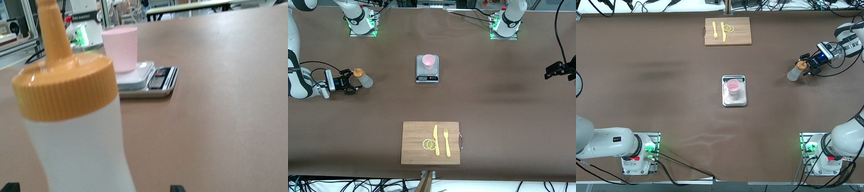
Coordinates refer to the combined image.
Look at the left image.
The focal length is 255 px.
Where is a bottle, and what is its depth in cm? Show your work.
Position in the image: (89, 168)
Edge pixels: (28, 134), (120, 112)
Size in pixels = √((120 − 28)² + (134 − 112)²) = 95 px
Physical size ≈ 4.7 cm
Depth = focal length × physical size / size in pixels = 255 × 4.7 / 95 = 12.6 cm
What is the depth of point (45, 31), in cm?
12.3
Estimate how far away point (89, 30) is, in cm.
108.1
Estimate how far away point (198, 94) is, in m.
0.463
